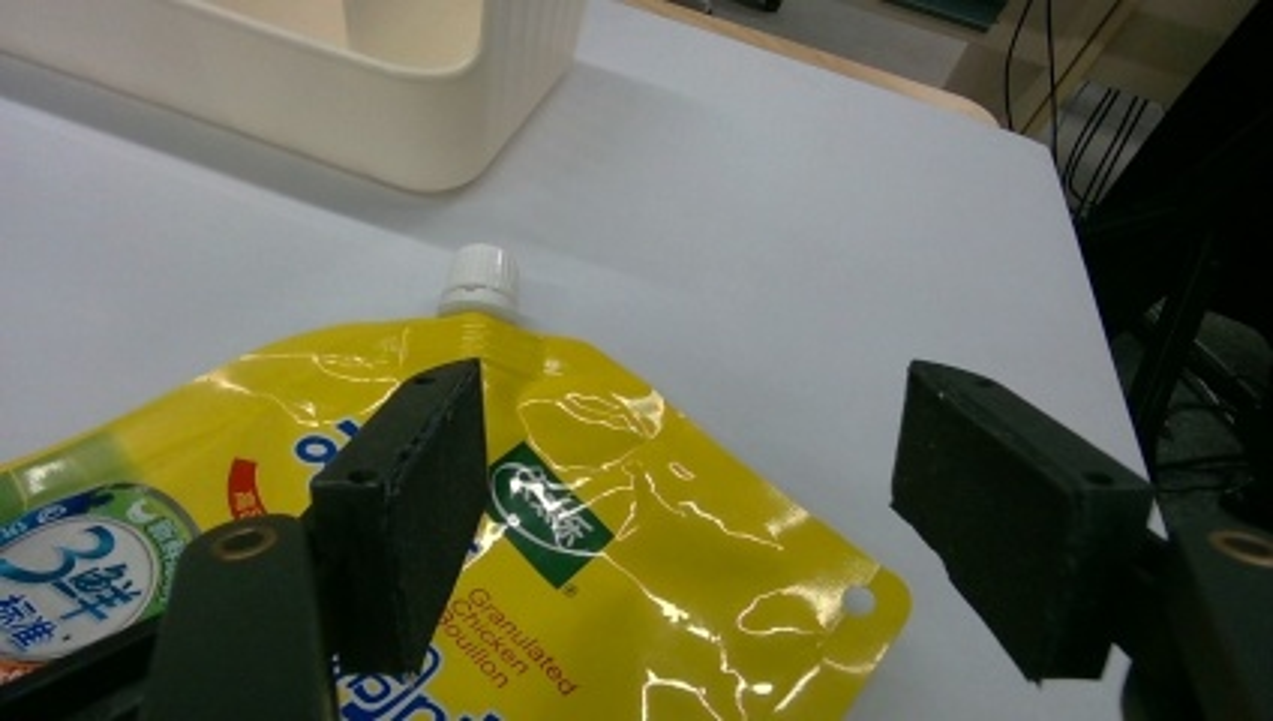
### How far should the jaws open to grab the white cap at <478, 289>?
1.8 centimetres

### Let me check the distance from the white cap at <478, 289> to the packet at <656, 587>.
8.7 centimetres

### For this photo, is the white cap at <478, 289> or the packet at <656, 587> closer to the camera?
the packet

